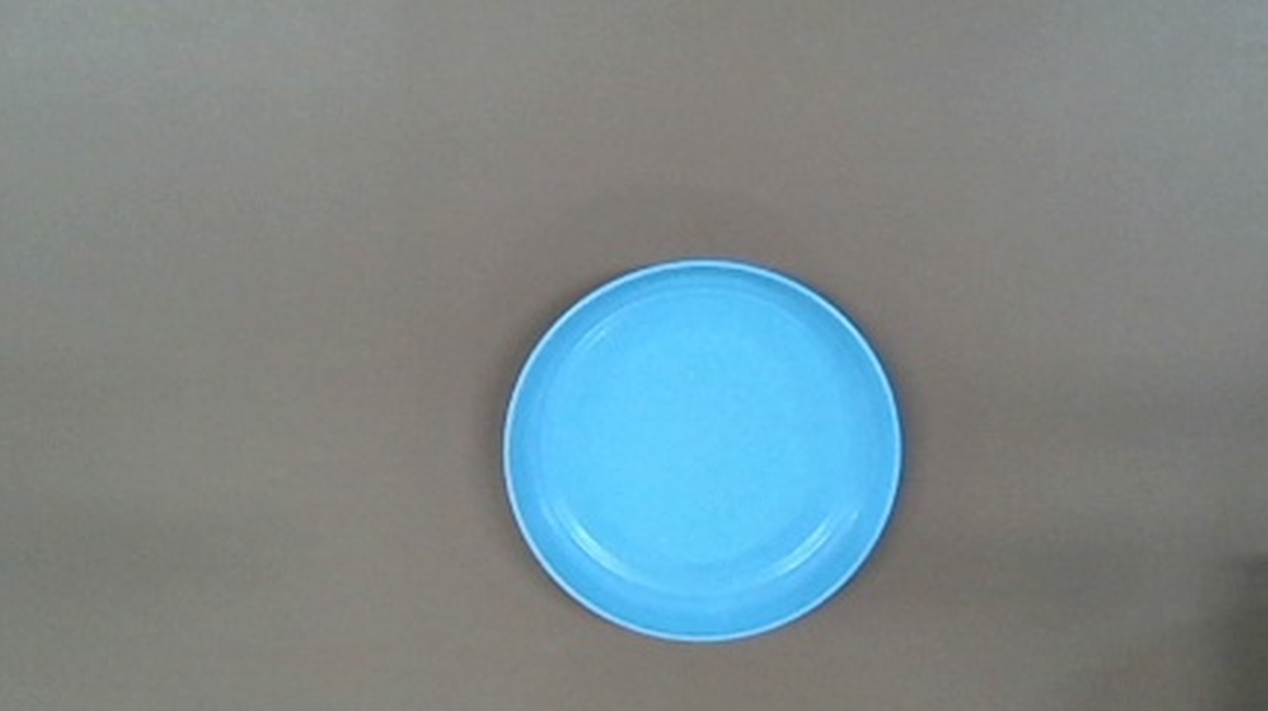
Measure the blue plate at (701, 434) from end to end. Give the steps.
Actual size ≈ 20.0 cm
Opposite edges: (505, 450), (900, 450)
Size in the image = 900 - 505 = 395 px
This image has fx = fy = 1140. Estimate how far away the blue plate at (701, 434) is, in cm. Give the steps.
Depth = focal length × actual size / size in the image = 1140 × 20.0 / 395 = 57.7 cm
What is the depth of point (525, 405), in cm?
57.0
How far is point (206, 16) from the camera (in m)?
0.549
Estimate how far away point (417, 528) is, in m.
0.605
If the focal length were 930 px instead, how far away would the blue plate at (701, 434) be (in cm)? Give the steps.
Depth = focal length × actual size / size in the image = 930 × 20.0 / 395 = 47.1 cm
